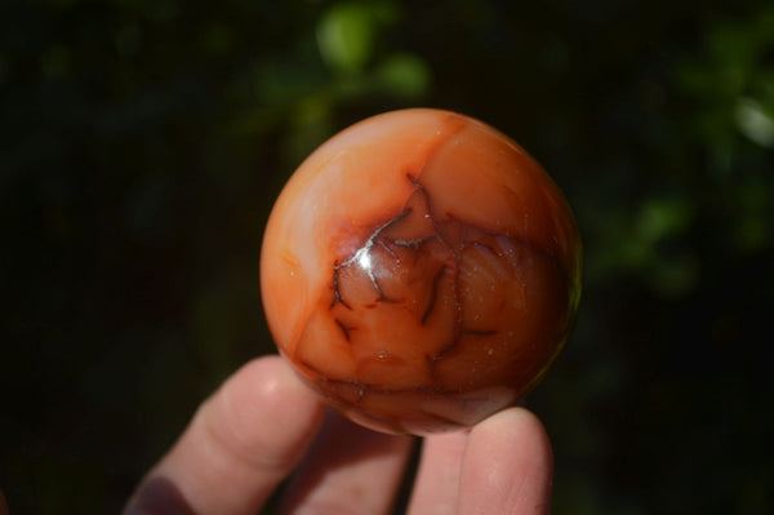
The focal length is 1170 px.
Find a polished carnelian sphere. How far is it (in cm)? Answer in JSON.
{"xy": [421, 270], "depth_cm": 19.3}
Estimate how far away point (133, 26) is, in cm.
25.8
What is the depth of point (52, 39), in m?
0.256
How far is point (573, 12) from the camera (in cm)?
26.0
